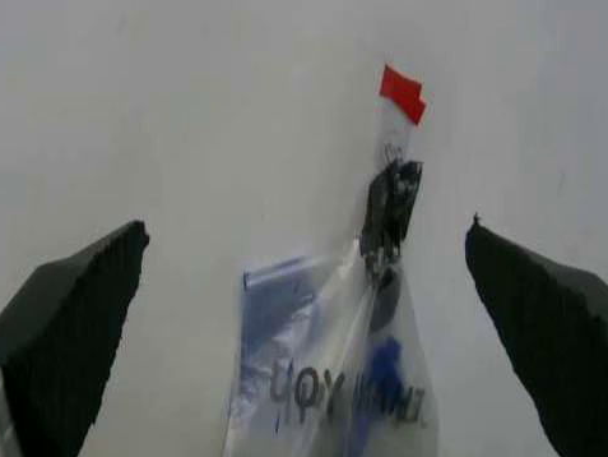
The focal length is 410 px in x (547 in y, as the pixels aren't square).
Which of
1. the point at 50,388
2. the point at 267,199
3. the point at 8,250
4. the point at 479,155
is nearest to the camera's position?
the point at 50,388

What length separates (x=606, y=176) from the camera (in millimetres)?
609

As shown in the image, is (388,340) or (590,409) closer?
(590,409)

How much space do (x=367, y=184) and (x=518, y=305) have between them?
0.351 metres

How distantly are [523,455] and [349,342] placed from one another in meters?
0.351

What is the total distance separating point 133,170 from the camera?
1.167 ft

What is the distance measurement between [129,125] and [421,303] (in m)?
0.353

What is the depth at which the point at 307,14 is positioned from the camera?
0.408m

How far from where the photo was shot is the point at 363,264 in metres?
0.432

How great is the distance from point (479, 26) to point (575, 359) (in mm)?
471

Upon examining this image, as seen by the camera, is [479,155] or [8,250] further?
[479,155]

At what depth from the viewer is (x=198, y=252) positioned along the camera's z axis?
0.387 m

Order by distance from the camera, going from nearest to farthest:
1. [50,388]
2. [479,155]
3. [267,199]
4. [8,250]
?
[50,388]
[8,250]
[267,199]
[479,155]

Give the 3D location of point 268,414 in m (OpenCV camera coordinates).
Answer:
(-0.035, 0.136, 0.400)

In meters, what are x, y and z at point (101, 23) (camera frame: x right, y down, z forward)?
(-0.169, -0.128, 0.334)

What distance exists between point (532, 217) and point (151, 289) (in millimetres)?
477

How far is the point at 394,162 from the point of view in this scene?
0.458 meters

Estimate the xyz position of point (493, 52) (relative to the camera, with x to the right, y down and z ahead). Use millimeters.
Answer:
(222, -154, 508)

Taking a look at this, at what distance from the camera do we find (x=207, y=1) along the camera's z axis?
0.367m

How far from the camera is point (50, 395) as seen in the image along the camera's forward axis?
7.8 centimetres

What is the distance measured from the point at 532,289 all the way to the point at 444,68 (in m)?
0.417

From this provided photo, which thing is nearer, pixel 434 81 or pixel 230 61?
pixel 230 61

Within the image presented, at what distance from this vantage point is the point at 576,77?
0.566 m
